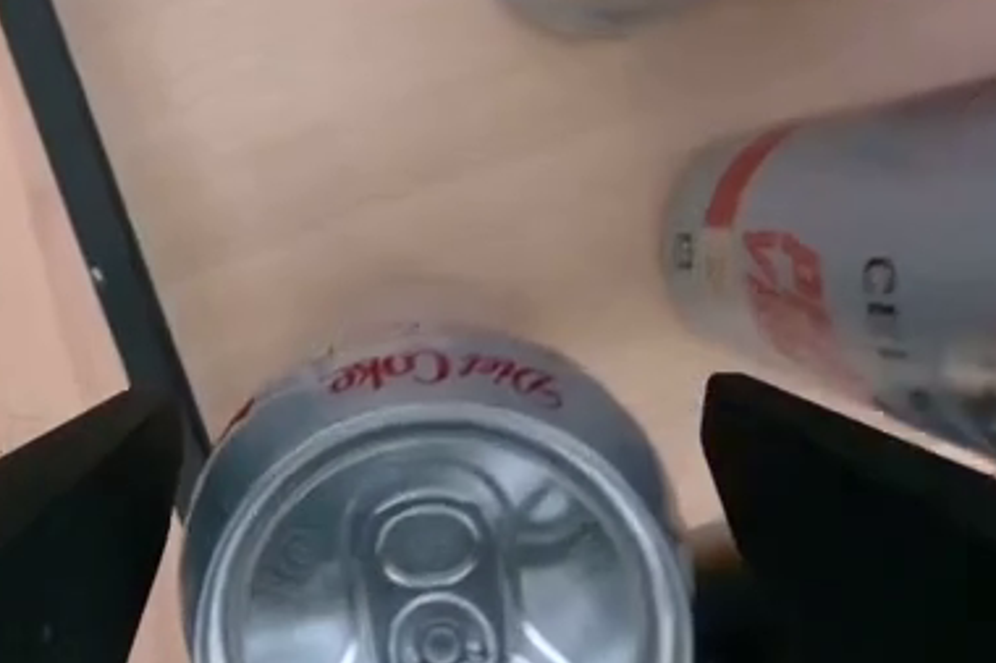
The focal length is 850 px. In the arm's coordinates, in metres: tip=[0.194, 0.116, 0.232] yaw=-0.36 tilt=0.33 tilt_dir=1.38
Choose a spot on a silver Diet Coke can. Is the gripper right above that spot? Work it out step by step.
Silver Diet Coke can: at (433, 567)
Where the gripper would land: (455, 404)
Gap right in the image ≈ -0.003 m
Gap up in the image ≈ -0.011 m
Image right, in the arm's axes = (cos(yaw), sin(yaw)) = (cos(-0.36), sin(-0.36)) = (0.936, -0.352)
Image up, in the arm's axes = (-sin(yaw), cos(yaw)) = (0.352, 0.936)
Move = gap right * image right + gap up * image up = -0.003 * (0.936, -0.352) + (-0.011) * (0.352, 0.936) = (-0.007, -0.009) m
Target = tip + move = (0.194, 0.116) + (-0.007, -0.009) = (0.187, 0.107) m
Length of the move = sqrt((-0.007)^2 + (-0.009)^2) = 0.011 m
Lined up (within 0.02 m)? 0.011 < 0.02, so yes
